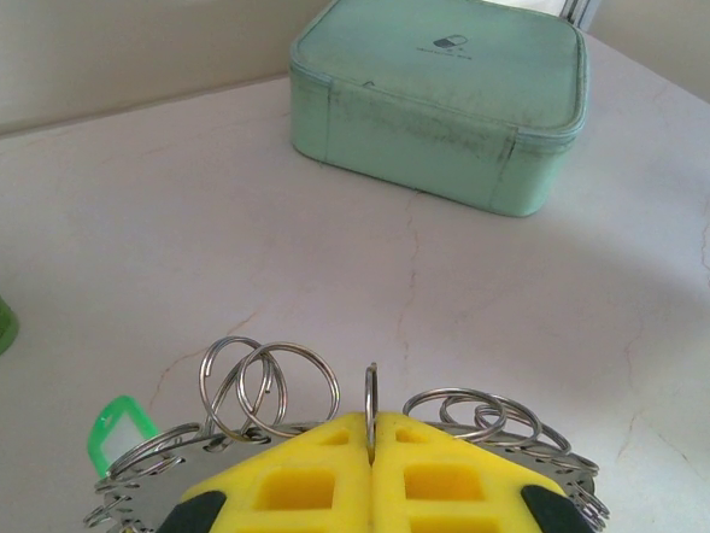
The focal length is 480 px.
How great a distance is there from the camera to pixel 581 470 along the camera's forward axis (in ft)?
0.42

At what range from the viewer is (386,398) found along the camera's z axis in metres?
0.30

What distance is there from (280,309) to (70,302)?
0.14m

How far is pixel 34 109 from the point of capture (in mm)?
463

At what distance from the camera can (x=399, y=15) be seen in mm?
463

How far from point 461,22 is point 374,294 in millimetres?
303

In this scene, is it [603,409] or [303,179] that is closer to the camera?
[603,409]

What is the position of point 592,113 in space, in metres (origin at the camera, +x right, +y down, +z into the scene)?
(0.281, -0.180, 0.548)

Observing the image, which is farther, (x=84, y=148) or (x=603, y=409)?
(x=84, y=148)

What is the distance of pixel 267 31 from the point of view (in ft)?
1.75

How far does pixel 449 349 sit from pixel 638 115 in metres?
0.43

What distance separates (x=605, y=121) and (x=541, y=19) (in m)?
0.14

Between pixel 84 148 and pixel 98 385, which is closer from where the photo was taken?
pixel 98 385

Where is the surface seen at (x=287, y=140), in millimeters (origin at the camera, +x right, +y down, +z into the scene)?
(-66, -124, 465)

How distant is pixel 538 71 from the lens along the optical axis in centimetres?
41.1

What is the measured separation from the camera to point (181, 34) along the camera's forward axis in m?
0.49

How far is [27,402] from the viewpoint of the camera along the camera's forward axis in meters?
0.28
